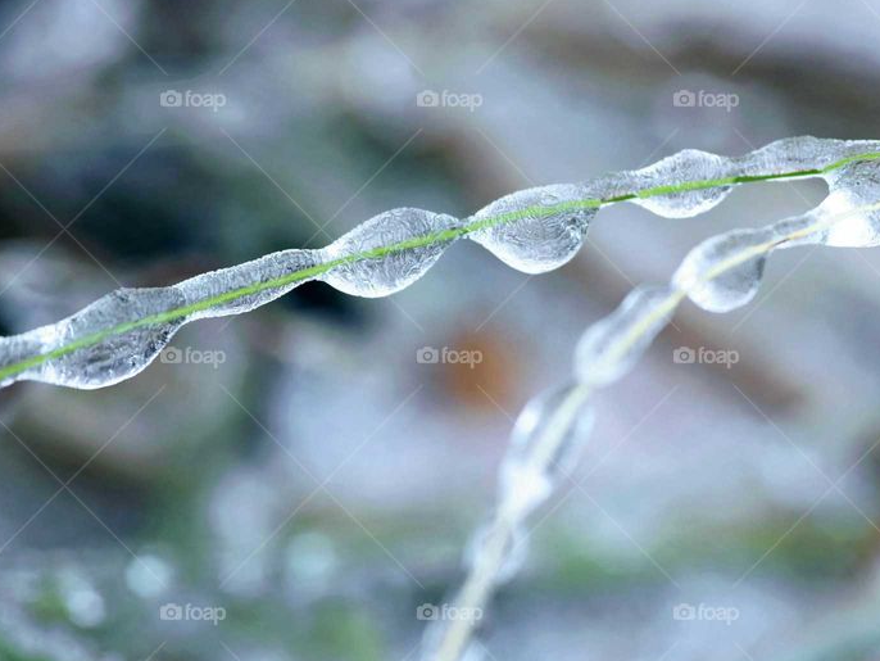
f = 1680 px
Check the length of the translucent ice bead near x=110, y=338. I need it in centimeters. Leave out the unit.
1.0
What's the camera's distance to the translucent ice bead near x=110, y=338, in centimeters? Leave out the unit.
10.0
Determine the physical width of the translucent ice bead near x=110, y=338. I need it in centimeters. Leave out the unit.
0.5
